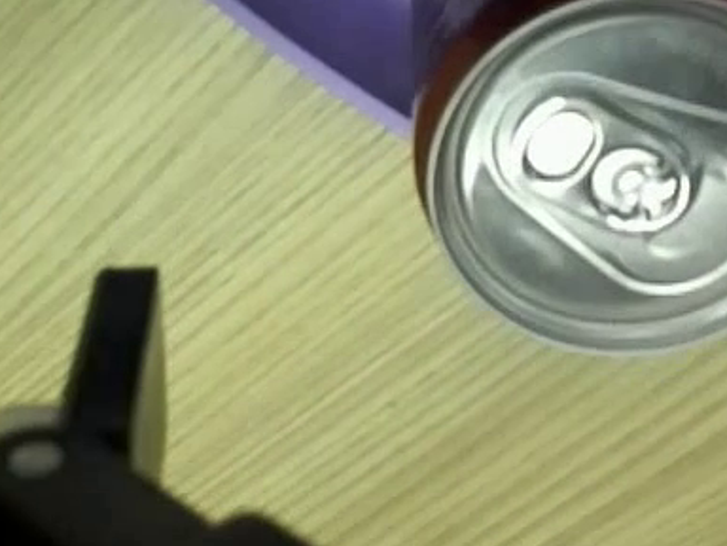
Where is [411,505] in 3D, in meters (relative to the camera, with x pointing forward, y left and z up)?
(0.345, -0.011, -0.056)

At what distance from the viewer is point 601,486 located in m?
0.34

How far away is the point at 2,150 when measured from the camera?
300 millimetres

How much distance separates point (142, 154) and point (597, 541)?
14.8 centimetres

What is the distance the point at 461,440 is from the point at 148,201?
0.10 meters

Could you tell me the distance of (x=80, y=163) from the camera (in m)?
0.30

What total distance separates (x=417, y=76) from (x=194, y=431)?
0.527 ft

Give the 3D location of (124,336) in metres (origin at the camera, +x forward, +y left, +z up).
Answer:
(0.139, 0.024, -0.006)

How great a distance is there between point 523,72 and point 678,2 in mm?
21

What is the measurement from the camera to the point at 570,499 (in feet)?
1.12

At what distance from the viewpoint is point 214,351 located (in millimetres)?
324

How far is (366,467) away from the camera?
1.114 feet

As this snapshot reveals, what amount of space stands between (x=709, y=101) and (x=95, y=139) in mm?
159

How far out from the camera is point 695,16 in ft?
0.56

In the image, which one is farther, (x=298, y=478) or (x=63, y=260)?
(x=298, y=478)

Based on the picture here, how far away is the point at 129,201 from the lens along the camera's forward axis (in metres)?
0.30

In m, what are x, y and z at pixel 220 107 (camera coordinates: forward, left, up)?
(0.294, 0.031, 0.036)

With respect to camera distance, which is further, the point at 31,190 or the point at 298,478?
the point at 298,478

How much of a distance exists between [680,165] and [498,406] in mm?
156

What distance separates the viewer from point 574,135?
0.588 feet
